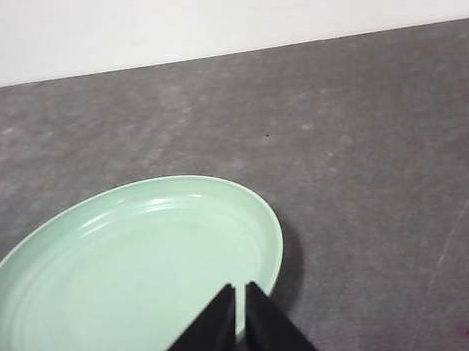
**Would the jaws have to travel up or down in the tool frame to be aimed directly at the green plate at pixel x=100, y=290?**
down

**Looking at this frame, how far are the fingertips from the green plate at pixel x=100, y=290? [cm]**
21.3

